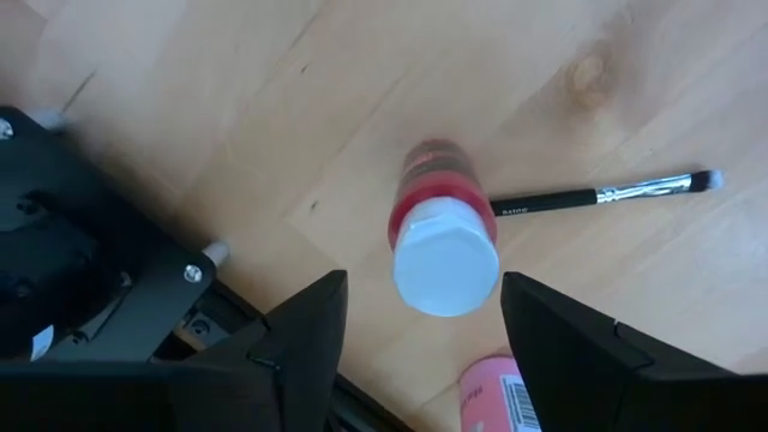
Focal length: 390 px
Looking at this photo, what's the depth of the white cap? Answer in m.
Answer:
I'd say 0.097 meters.
I'm about to grab the white cap. How wide is it? Answer in m.
Answer:
I'd say 0.026 meters.
Report the depth value at the paintbrush. Answer in m.
Answer:
The camera is 0.173 meters from the paintbrush.
how far away is the white cap seen at x=447, y=257 from the paintbrush seen at x=705, y=180
Answer in m.
Answer:
That's roughly 0.151 meters.
